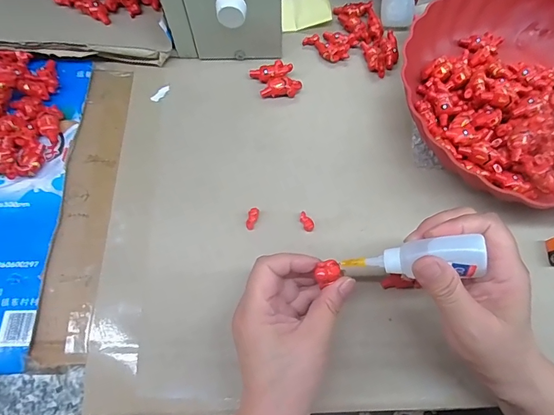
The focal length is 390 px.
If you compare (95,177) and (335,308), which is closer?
(335,308)

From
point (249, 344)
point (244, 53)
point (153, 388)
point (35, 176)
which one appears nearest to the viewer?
point (249, 344)

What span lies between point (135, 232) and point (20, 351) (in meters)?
0.117

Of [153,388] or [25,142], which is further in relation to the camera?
[25,142]

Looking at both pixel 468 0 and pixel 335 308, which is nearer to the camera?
pixel 335 308

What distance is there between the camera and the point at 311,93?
1.296ft

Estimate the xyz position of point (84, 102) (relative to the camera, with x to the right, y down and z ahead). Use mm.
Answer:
(-185, -102, 390)

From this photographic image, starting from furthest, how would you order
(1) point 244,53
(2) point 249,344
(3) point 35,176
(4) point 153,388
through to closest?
(1) point 244,53
(3) point 35,176
(4) point 153,388
(2) point 249,344

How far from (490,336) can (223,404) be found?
7.57 inches

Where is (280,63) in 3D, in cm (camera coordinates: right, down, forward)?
(0.4, -14.6, 39.4)

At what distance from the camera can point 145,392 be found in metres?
0.294

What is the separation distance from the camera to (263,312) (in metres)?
0.252

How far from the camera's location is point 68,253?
334 millimetres

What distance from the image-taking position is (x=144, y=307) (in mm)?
312

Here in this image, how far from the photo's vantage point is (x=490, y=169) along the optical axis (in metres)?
0.321

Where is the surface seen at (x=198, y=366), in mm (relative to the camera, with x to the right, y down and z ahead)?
(-59, 121, 300)

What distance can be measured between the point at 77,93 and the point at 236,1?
0.183 metres

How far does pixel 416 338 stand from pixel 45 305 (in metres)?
0.293

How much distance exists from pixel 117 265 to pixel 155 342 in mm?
72

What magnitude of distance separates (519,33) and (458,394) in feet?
1.239

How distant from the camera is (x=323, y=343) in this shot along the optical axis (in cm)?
25.9

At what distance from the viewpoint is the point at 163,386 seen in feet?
0.961

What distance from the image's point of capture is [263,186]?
35.6 centimetres
